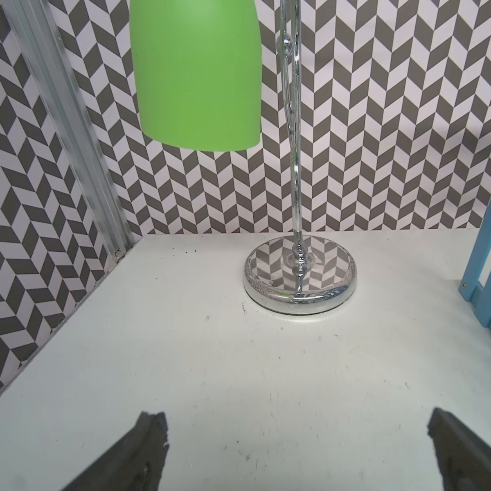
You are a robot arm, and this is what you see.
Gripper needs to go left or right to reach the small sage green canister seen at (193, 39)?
left
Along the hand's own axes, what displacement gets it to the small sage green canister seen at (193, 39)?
48mm to the left, then 121mm up, then 117mm forward
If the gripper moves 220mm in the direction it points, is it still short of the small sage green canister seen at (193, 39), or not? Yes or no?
no
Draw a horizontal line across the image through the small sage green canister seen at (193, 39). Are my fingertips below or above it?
below
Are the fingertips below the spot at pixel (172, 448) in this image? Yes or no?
no
